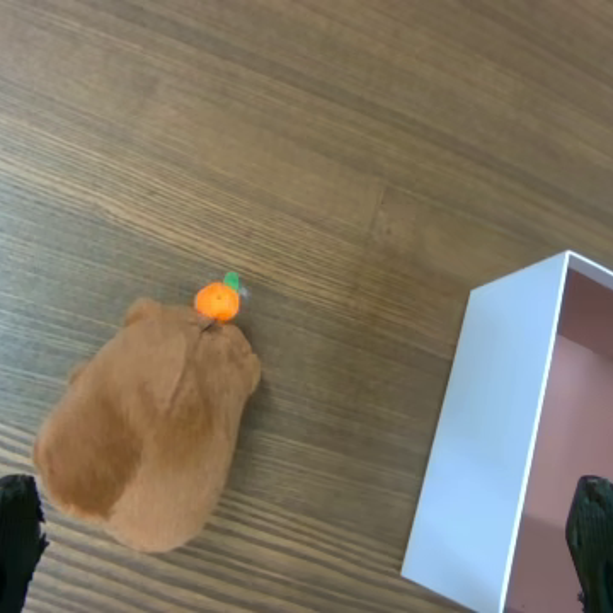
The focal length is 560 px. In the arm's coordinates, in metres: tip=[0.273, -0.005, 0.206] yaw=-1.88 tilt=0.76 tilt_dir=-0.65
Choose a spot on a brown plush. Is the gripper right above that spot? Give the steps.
Brown plush: at (133, 445)
Spot straight below the gripper: (197, 470)
Offset right in the image ~ -0.026 m
Offset up in the image ~ 0.010 m
Image right, in the arm's axes = (cos(yaw), sin(yaw)) = (cos(-1.88), sin(-1.88)) = (-0.304, -0.953)
Image up, in the arm's axes = (-sin(yaw), cos(yaw)) = (0.953, -0.304)
Move = offset right * image right + offset up * image up = -0.026 * (-0.304, -0.953) + 0.010 * (0.953, -0.304) = (0.017, 0.022) m
New position = tip + move = (0.273, -0.005) + (0.017, 0.022) = (0.290, 0.017) m
Length of the move = sqrt(0.017**2 + 0.022**2) = 0.028 m
Lined up (within 0.02 m)? 0.028 >= 0.02, so no
